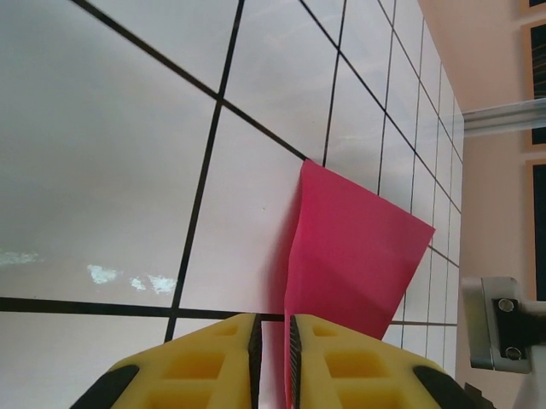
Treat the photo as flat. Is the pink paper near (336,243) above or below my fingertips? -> Above
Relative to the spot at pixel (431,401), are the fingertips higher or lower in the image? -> Higher
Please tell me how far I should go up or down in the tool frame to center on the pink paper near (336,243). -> 55 millimetres down
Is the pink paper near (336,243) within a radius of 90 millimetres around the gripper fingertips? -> No
